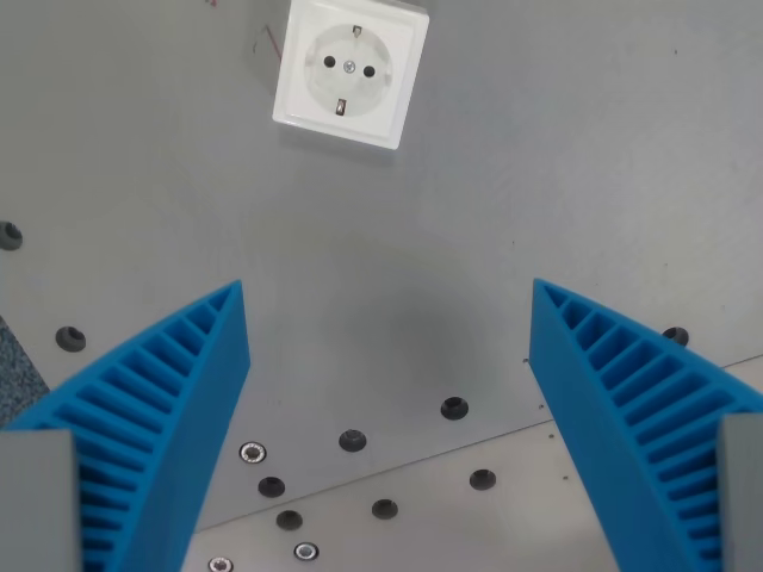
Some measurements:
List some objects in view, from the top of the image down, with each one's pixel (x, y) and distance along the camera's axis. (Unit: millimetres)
white power socket: [348, 68]; 343 mm
silver metal screw: [252, 452]; 476 mm
silver metal screw: [304, 551]; 512 mm

